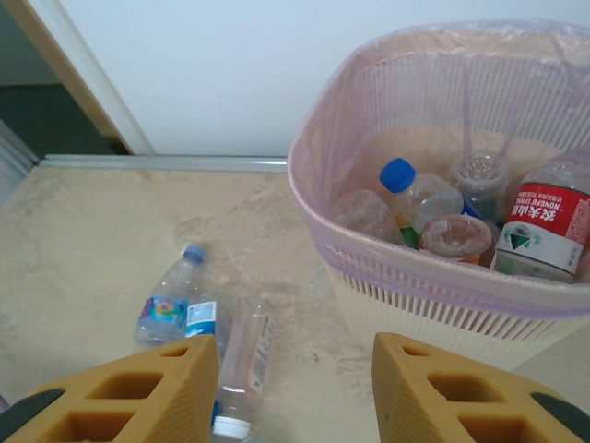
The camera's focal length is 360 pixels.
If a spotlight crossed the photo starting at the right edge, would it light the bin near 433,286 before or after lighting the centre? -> before
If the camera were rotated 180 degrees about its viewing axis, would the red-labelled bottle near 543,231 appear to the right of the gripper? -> no
